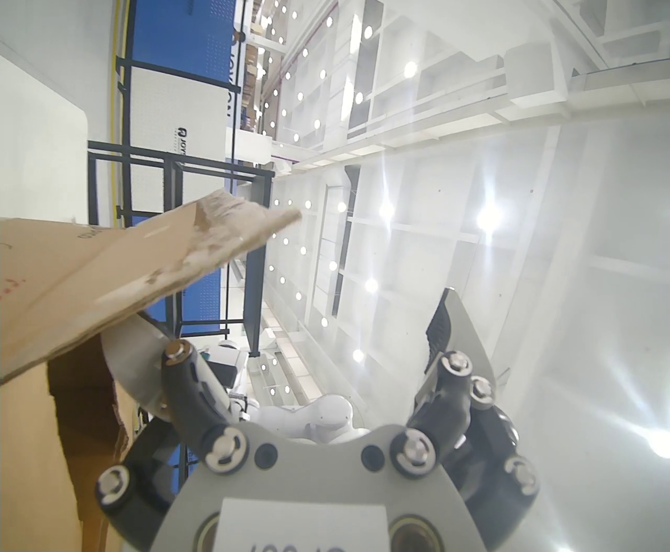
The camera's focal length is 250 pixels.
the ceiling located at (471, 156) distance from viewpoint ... 4.35 m
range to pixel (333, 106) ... 5.10 m
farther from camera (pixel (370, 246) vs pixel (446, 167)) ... pixel (370, 246)
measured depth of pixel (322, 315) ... 7.08 m
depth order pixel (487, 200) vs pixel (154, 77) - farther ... pixel (487, 200)
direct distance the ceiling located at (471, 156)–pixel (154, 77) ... 4.79 m
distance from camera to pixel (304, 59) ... 5.23 m
